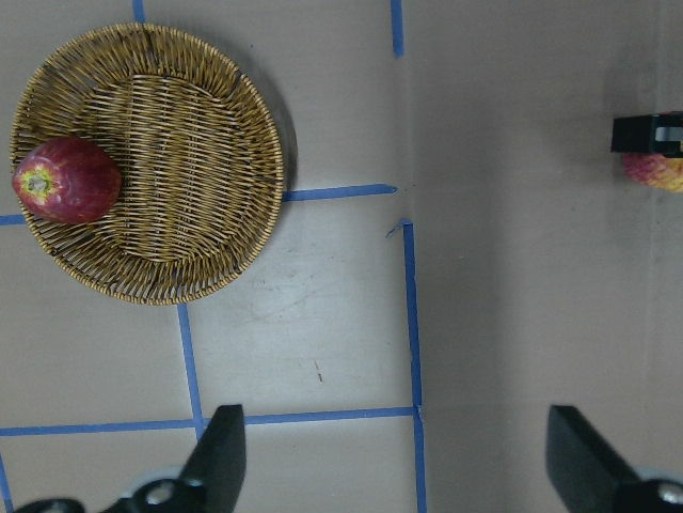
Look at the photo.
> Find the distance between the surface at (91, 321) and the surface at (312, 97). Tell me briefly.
32.8 cm
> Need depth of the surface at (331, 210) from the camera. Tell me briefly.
Close to 49.6 cm.
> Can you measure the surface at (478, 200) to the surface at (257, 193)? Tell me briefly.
Approximately 21.5 cm.
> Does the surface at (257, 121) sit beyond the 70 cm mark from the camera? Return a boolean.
false
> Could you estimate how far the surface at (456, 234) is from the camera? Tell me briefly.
About 49.8 cm.
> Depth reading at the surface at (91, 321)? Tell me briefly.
Roughly 52.8 cm.
